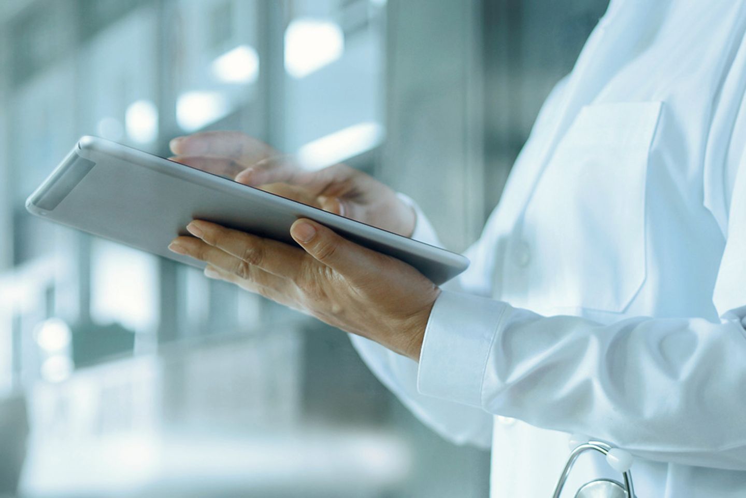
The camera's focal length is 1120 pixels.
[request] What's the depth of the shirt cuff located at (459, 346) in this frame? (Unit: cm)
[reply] 66.3 centimeters or so.
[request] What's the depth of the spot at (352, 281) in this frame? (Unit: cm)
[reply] 64.5 centimeters or so.
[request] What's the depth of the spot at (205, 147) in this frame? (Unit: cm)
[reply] 74.8 centimeters or so.
